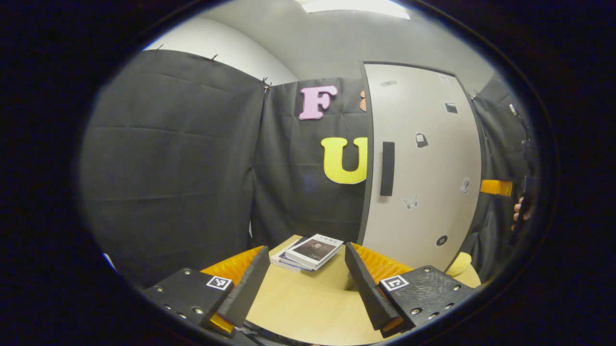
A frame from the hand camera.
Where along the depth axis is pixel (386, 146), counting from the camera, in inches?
Around 12.2 in.
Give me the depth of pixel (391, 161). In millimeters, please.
Around 309 mm.
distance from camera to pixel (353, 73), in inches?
Around 80.9 in.
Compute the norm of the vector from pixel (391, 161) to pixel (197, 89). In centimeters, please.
Around 112.8 cm.
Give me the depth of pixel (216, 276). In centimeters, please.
Around 7.1 cm.
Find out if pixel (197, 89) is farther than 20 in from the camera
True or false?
True.
